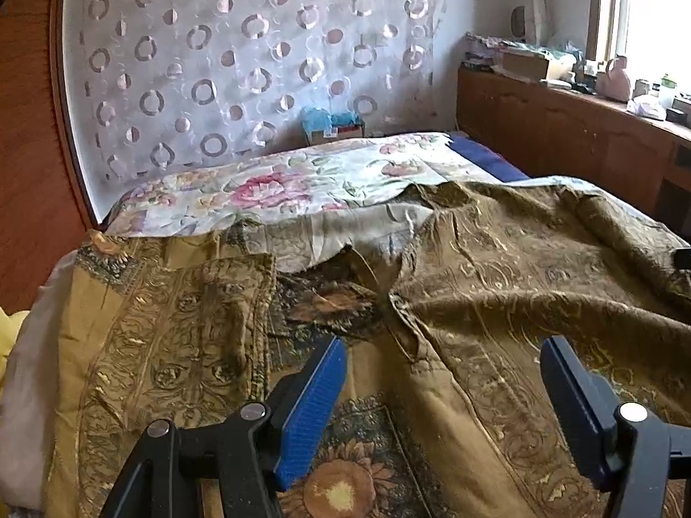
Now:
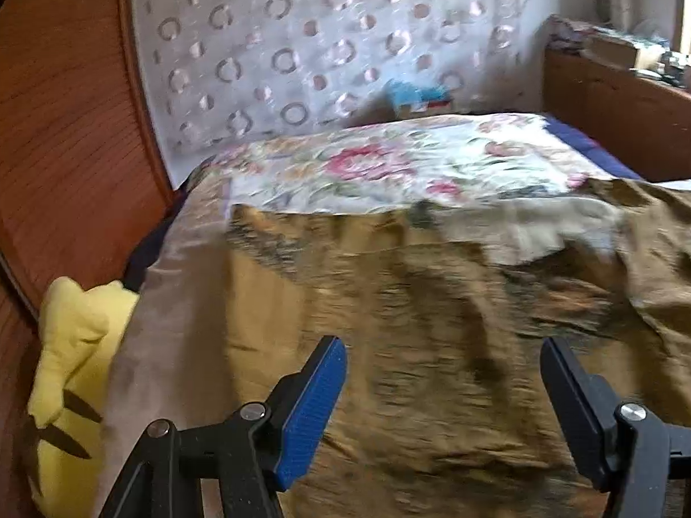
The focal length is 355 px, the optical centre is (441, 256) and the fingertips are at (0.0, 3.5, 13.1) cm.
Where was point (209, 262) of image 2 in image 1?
[67, 278]
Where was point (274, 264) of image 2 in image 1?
[104, 277]
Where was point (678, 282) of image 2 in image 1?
[475, 278]
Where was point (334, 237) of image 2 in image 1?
[160, 256]
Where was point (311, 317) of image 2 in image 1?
[123, 319]
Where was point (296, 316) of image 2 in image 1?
[112, 318]
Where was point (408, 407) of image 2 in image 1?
[171, 392]
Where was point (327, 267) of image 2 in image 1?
[148, 280]
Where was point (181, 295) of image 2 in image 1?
[48, 305]
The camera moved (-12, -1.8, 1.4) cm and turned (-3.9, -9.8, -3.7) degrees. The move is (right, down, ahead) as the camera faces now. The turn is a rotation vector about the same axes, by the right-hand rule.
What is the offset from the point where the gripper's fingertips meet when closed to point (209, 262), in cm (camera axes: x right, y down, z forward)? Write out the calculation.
In image 1: (67, 278)
Lens distortion: too large to triangulate
Estimated depth ≈ 20.7 cm
Right of the camera ≈ -16.1 cm
Down from the camera ≈ 0.4 cm
Offset = (right, down, depth) − fingertips = (-16.1, 0.4, 20.7) − (0.0, 3.5, 13.1) = (-16.1, -3.1, 7.6) cm
Would the fingertips close on that exact spot? no
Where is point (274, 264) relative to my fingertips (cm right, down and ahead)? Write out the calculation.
In image 1: (104, 277)
Lens distortion: too large to triangulate
Estimated depth ≈ 20.9 cm
Right of the camera ≈ -10.7 cm
Down from the camera ≈ 0.5 cm
Offset = (right, down, depth) − fingertips = (-10.7, 0.5, 20.9) − (0.0, 3.5, 13.1) = (-10.7, -3.0, 7.8) cm
Would the fingertips close on that exact spot? no
